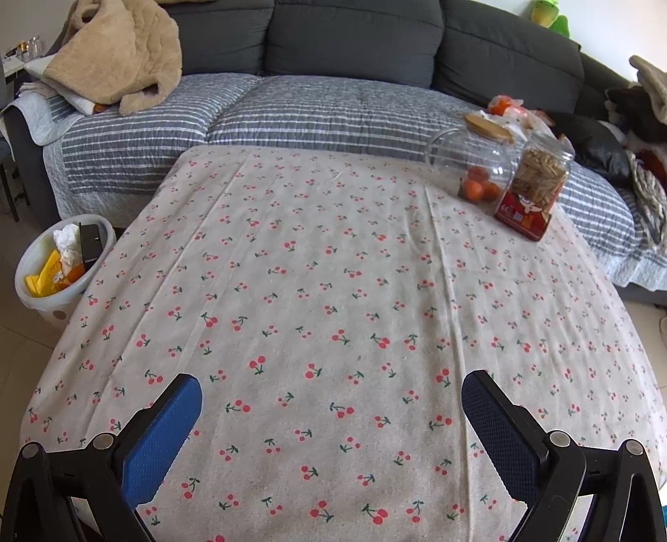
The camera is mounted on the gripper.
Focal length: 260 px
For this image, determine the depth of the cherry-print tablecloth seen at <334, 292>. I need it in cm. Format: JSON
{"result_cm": 30.0}
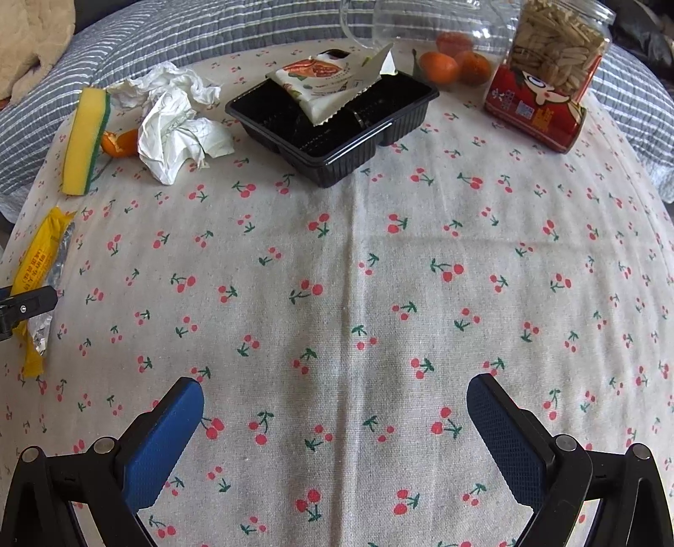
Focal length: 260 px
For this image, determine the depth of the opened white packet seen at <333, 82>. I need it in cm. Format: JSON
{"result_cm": 18.3}
